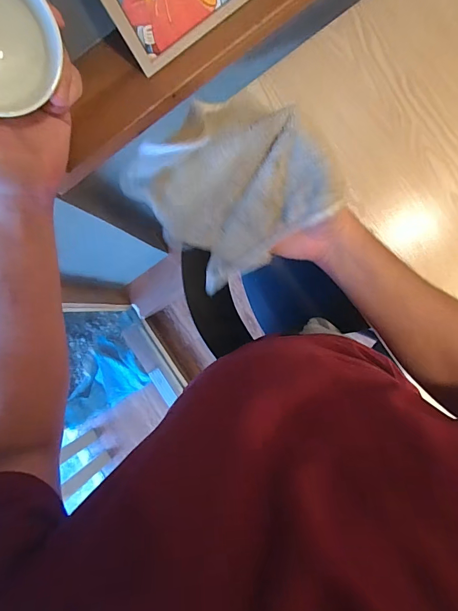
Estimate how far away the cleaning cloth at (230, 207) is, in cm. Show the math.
Edge pixels: (165, 238), (306, 131)
Real span ≈ 15.4 cm
Span in pixels = √((306 − 165)² + (238 − 131)²) = 177 px
Focal length ≈ 390 px
Distance from the camera = focal length × real span / span in pixels = 390 × 15.4 / 177 = 33.9 cm
